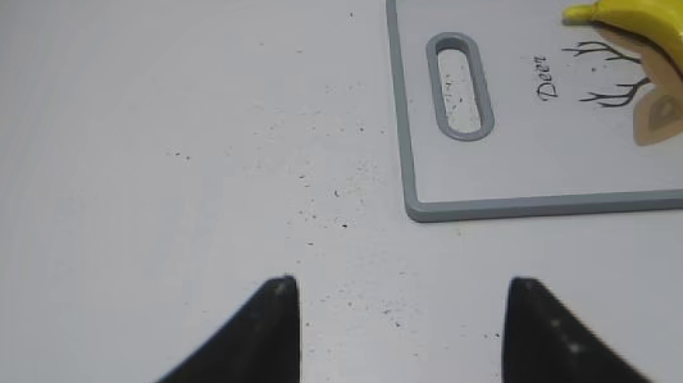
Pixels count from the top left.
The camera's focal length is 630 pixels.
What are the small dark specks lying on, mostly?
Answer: The white tabletop
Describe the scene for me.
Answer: A white surface is scattered with small dark crumbs or specks, mostly around the middle. At upper right is a cutting board with a grey rim, a handle slot and a deer design, with a yellow banana on it. Two dark gripper fingers reach in from the bottom edge, with nothing held between them.
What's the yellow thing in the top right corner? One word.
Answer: Banana
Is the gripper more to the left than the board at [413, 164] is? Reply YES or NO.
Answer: YES
